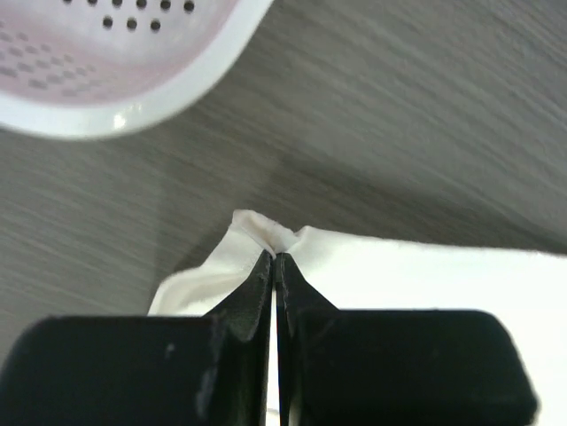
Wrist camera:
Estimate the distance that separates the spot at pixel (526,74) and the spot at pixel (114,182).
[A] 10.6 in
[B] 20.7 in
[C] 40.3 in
[A]

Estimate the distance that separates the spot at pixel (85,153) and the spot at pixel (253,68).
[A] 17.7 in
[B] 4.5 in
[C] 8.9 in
[B]

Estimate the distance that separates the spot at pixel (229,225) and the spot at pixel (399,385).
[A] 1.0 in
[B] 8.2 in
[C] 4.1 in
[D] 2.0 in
[B]

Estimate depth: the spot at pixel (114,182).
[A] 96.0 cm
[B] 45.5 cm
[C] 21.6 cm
[C]

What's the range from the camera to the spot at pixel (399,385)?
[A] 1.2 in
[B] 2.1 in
[A]

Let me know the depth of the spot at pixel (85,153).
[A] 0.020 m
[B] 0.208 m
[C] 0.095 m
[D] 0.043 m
[B]

